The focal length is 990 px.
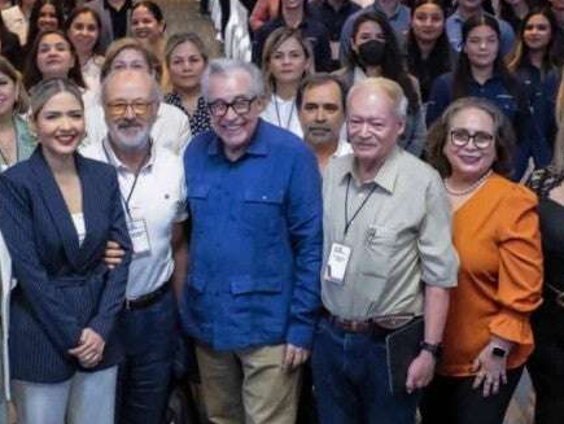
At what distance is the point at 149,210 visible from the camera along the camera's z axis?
318cm

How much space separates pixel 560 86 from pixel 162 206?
283cm

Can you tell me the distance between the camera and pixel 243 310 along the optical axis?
3.15 meters

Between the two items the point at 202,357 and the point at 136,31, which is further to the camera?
the point at 136,31

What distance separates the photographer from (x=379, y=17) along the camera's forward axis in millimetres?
4988

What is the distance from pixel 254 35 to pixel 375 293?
163 inches

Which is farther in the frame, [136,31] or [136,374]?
[136,31]

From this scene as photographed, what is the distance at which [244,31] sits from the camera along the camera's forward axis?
861 cm

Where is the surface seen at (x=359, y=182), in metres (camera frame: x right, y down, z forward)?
(0.24, -0.09, 3.07)

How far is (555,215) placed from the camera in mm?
3203

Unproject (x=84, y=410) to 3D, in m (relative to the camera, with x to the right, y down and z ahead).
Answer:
(-0.61, 0.62, 3.08)

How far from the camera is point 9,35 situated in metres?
5.84

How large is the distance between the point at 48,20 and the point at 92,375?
355 cm

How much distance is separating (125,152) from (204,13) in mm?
11283

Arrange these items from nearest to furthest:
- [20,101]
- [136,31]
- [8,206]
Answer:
1. [8,206]
2. [20,101]
3. [136,31]

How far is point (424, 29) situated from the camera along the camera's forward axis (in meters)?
5.83

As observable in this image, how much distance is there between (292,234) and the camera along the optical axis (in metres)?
3.16

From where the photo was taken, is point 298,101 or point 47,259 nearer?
point 47,259

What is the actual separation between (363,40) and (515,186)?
1.97 meters

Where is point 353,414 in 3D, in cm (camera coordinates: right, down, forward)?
(22, 63, 314)

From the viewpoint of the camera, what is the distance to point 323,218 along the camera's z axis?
3145 millimetres

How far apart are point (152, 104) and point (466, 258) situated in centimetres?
112

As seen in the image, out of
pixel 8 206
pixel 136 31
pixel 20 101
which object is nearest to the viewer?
pixel 8 206
